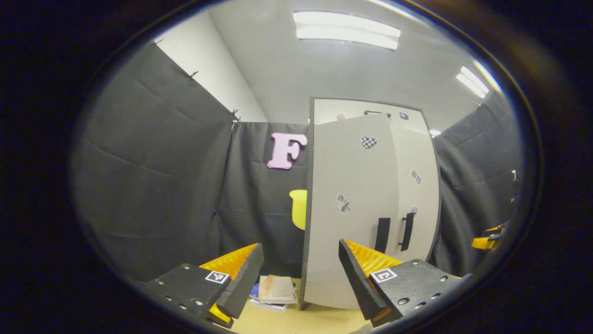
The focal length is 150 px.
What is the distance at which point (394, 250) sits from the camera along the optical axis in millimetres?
304

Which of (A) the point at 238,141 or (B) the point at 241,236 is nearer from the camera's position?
(B) the point at 241,236

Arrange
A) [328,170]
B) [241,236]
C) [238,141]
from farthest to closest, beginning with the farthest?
1. [238,141]
2. [241,236]
3. [328,170]

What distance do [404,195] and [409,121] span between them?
435mm

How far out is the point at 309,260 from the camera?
38.8 centimetres

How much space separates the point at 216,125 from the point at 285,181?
2.379 ft

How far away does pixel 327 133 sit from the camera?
48.6 cm

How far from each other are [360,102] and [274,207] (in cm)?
85.4

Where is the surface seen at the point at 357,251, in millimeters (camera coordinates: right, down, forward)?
(55, 83, 105)

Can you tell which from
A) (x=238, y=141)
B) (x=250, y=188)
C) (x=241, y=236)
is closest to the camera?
(x=241, y=236)

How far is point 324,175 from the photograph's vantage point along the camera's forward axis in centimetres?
45.0

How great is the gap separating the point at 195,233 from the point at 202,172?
43.0 centimetres

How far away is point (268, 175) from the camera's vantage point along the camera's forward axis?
102.9cm

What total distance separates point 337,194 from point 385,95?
2.581m

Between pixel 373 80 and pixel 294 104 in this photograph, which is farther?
pixel 294 104

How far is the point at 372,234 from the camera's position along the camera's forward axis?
33.3 centimetres

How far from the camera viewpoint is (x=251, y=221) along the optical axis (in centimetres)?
87.9

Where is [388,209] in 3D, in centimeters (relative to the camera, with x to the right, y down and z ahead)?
(25.3, 12.5, 33.2)

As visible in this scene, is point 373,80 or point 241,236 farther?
point 373,80

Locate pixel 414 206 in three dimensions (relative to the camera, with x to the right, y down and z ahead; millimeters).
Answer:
(403, 142, 370)

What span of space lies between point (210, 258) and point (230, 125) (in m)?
1.179

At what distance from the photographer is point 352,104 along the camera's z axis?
587 millimetres

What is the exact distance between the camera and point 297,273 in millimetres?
742
